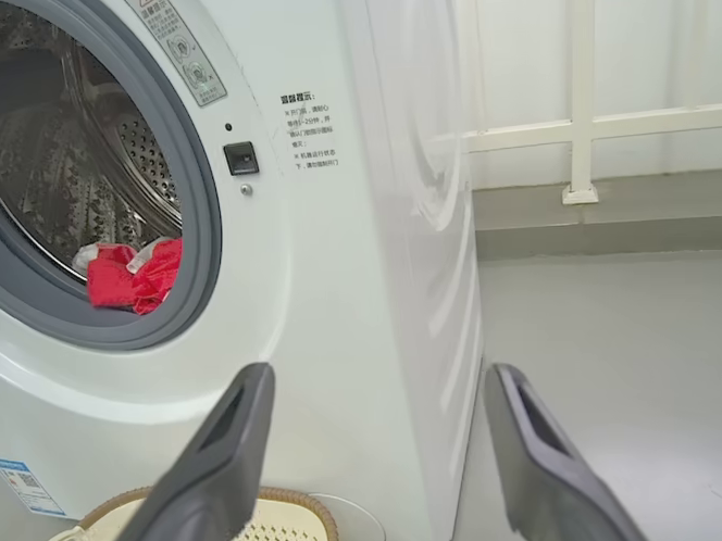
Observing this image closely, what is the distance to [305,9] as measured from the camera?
318mm

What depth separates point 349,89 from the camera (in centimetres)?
33.4

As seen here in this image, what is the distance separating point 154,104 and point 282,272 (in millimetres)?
146

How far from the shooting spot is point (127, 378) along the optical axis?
1.790 ft

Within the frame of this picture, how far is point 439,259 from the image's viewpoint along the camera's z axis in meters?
0.562

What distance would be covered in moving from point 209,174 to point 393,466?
0.296 m

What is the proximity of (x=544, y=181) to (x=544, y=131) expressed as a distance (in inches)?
5.73

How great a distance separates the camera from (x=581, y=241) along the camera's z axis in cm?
116.0

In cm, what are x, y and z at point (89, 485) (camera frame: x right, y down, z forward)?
(-34.2, 26.9, 64.0)

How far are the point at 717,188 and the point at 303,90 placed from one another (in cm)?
115.2

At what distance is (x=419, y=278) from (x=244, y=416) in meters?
0.387

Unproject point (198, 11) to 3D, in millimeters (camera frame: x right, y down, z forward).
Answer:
(-100, -158, 347)

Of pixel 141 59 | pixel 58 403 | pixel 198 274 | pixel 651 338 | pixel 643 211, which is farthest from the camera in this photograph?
pixel 643 211

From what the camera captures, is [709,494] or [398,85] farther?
[709,494]

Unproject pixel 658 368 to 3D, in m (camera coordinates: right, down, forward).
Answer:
(0.452, 0.150, 0.801)

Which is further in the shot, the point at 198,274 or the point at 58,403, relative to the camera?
the point at 58,403

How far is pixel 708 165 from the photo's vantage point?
1.271 metres

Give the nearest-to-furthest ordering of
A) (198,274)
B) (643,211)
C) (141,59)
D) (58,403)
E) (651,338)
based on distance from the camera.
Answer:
(141,59), (198,274), (58,403), (651,338), (643,211)

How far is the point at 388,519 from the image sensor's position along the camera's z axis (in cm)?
51.6

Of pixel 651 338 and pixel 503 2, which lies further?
pixel 503 2

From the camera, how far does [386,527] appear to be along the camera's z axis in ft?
1.716

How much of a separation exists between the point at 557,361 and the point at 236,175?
2.152ft

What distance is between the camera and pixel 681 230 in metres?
1.085
